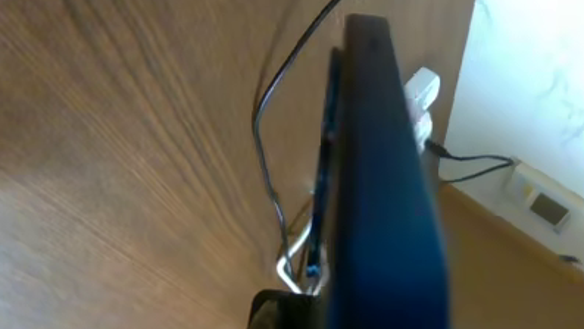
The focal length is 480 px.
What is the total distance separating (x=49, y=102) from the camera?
24.4 cm

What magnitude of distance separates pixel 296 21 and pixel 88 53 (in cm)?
15.8

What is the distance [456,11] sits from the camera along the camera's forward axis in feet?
1.86

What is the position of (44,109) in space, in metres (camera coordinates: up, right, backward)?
(0.028, -0.123, -0.245)

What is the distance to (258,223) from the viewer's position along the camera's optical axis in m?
0.50

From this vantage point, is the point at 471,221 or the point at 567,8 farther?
the point at 471,221

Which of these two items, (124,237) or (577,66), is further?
(577,66)

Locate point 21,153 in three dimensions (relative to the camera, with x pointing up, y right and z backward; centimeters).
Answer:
(0.6, -13.7, -25.0)

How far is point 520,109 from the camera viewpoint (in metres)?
0.68

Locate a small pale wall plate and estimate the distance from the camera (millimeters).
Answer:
(545,197), 779 millimeters

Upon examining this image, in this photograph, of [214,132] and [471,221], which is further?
[471,221]

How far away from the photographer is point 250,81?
0.35 m

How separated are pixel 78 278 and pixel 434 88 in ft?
1.47

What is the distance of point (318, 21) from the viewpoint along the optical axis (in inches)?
14.42

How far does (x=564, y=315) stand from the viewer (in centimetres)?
85.1

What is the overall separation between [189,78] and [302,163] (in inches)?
8.32

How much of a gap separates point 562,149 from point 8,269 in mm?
690

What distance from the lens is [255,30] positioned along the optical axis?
32.4 cm
